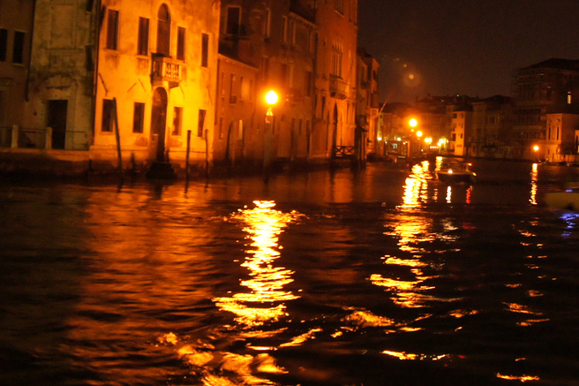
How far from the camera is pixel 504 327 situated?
29.1ft

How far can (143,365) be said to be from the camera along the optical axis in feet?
23.7

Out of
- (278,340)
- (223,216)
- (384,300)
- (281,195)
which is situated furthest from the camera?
(281,195)

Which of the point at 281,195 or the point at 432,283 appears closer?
the point at 432,283

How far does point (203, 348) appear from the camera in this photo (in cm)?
781

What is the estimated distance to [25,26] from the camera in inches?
1326

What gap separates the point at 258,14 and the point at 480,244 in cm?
3156

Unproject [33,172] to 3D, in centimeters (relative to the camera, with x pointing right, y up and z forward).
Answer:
(-778, 70, 3079)

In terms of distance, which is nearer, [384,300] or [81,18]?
[384,300]

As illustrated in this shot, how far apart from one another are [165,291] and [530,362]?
4.40 m

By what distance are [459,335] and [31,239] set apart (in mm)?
8281

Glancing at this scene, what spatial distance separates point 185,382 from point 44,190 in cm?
2035

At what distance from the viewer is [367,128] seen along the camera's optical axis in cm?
7922

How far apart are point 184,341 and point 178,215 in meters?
12.4

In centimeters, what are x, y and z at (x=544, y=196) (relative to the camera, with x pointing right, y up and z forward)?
(775, -14, 2861)

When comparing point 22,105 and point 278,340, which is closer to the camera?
point 278,340

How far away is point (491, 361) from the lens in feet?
24.5

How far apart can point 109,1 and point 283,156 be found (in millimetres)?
19987

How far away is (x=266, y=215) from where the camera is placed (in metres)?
21.3

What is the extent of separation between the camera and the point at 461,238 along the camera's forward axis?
17345 millimetres

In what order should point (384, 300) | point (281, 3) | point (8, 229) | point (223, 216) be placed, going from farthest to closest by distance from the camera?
point (281, 3)
point (223, 216)
point (8, 229)
point (384, 300)

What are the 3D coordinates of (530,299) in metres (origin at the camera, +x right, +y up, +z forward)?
(2.65, -1.18, 10.45)

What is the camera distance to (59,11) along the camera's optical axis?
33.5 meters
